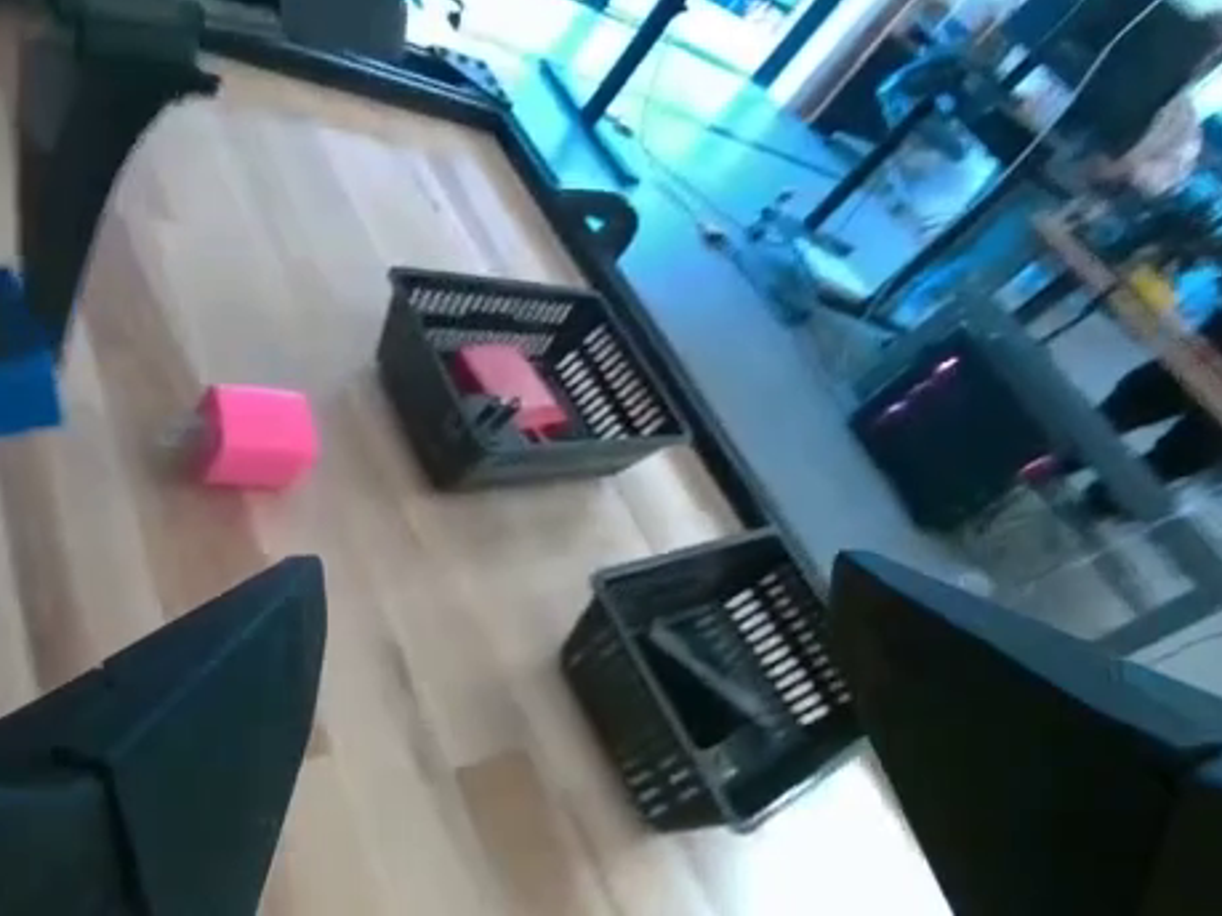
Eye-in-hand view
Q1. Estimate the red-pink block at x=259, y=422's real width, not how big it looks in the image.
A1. 4.2 cm

